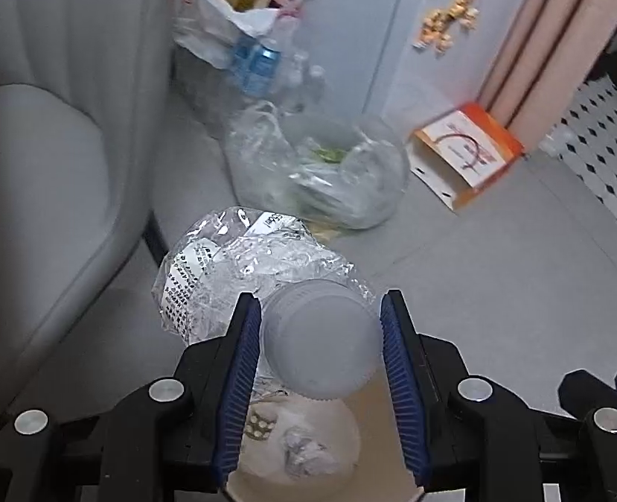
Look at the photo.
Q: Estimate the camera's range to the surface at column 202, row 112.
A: 1.107 metres
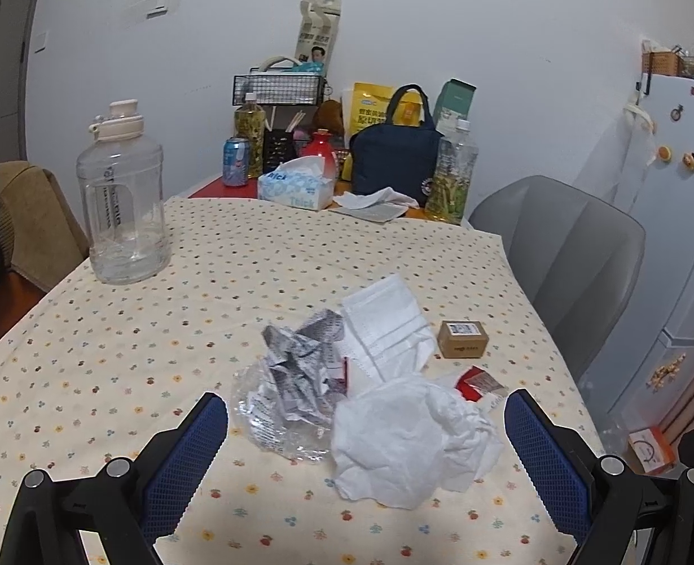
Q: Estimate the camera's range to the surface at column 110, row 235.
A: 0.362 metres
